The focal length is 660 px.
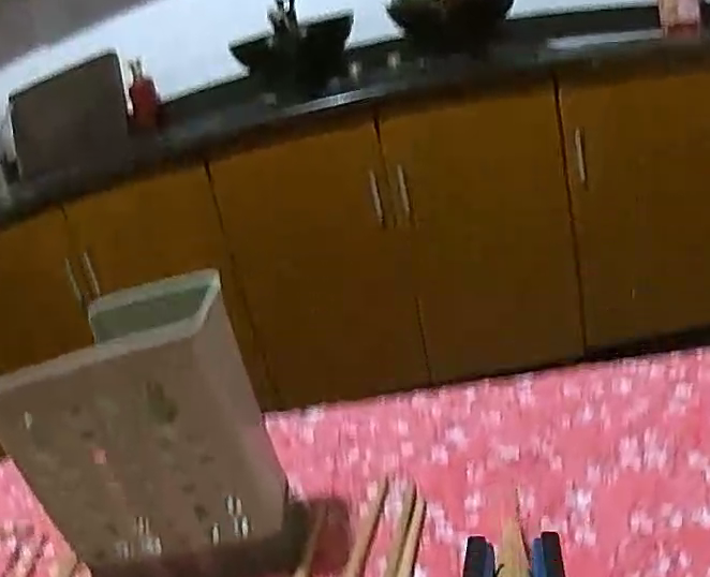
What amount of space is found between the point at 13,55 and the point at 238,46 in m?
0.94

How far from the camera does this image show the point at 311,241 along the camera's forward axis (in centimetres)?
144.3

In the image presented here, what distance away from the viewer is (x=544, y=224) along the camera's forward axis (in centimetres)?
138.8

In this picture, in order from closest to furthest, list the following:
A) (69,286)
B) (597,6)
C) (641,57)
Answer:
1. (641,57)
2. (69,286)
3. (597,6)

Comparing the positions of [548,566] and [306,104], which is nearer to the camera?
[548,566]

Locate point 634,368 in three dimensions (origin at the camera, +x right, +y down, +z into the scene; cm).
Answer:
(18.2, 5.0, 40.4)

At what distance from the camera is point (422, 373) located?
1.55 meters

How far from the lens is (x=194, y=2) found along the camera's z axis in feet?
5.88

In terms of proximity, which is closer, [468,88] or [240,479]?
[240,479]

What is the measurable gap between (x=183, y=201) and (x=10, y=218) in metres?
0.48

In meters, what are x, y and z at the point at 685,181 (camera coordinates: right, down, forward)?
(0.710, -0.256, 1.318)

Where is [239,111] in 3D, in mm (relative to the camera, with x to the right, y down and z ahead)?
(-299, -441, 1600)

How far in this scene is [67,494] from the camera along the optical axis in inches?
11.91

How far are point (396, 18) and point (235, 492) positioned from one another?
144.7 cm

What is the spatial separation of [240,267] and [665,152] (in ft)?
3.15

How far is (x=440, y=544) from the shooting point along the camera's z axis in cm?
30.5

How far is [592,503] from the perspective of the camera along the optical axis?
30.1 cm

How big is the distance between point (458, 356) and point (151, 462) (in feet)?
4.20

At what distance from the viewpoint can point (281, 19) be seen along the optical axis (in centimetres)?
142.7

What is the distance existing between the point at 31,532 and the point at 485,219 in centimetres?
115.3

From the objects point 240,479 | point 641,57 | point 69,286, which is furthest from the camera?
point 69,286

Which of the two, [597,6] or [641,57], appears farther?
[597,6]

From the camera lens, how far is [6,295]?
5.041 feet
